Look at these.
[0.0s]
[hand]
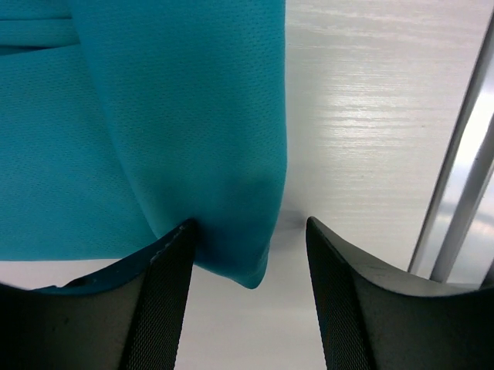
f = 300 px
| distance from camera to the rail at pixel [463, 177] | 13.9 centimetres. |
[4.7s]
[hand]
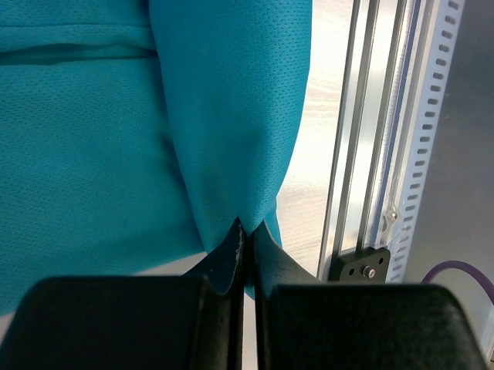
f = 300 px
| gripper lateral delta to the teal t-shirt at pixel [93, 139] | Left 6.5 centimetres. |
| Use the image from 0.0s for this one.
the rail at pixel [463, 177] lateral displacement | Right 10.0 centimetres. |
